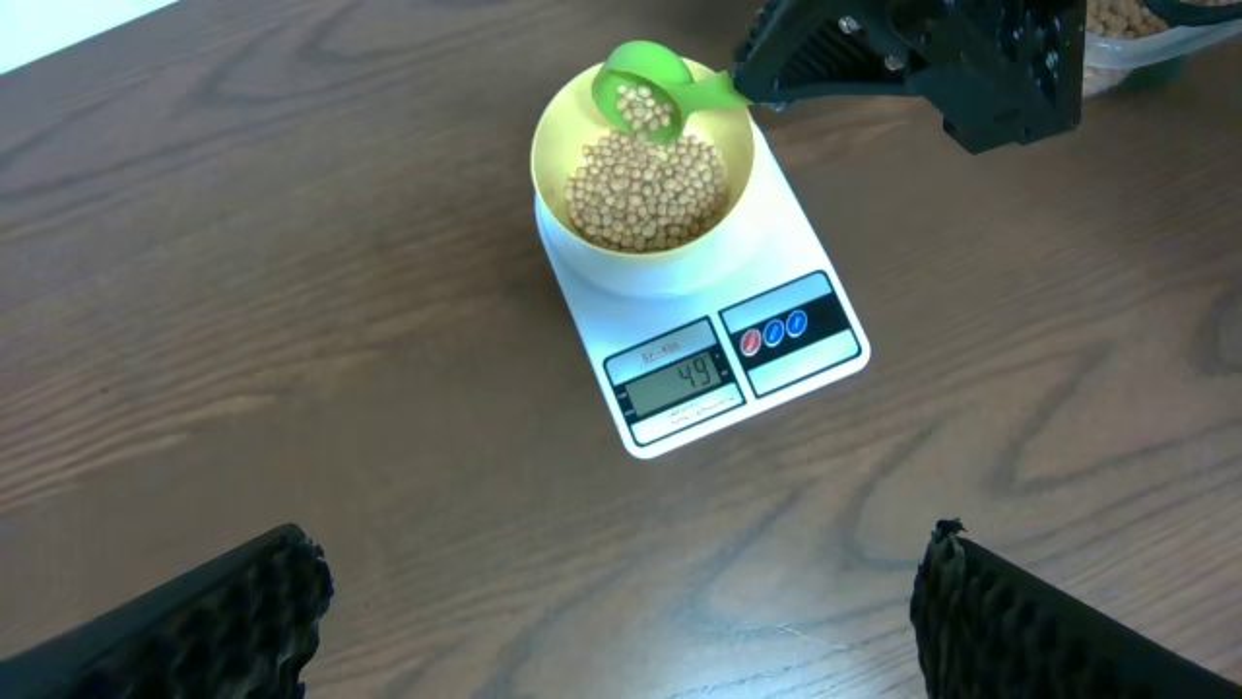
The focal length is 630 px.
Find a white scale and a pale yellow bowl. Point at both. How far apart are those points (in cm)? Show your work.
White scale: at (709, 352), depth ≈ 36.3 cm
Pale yellow bowl: at (571, 127), depth ≈ 35.8 cm
Difference in the image plane ≈ 15.0 cm
Depth difference = 36.3 − 35.8 = 0.5 cm
Straight-line distance = √(difference in the image plane² + depth difference²) = √(15.0² + 0.5²) = 15.0 cm
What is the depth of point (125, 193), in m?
0.45
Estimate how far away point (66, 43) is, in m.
0.49
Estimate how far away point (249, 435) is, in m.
0.40
